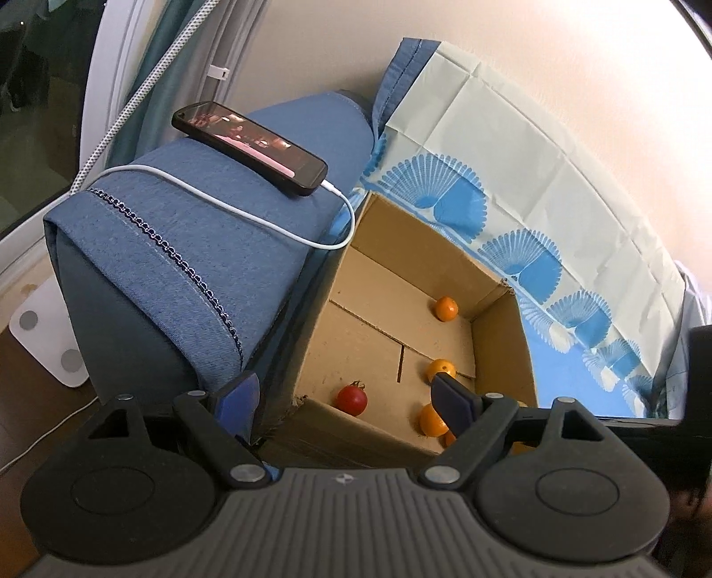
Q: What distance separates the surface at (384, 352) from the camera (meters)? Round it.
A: ~0.41 meters.
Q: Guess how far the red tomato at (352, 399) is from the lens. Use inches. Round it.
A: ~12 inches.
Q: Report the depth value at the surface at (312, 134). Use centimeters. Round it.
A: ~41 centimeters.
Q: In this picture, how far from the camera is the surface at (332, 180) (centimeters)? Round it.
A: ~39 centimeters.
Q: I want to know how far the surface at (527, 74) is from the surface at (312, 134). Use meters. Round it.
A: ~0.67 meters.
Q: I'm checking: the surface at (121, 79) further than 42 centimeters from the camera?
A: Yes.
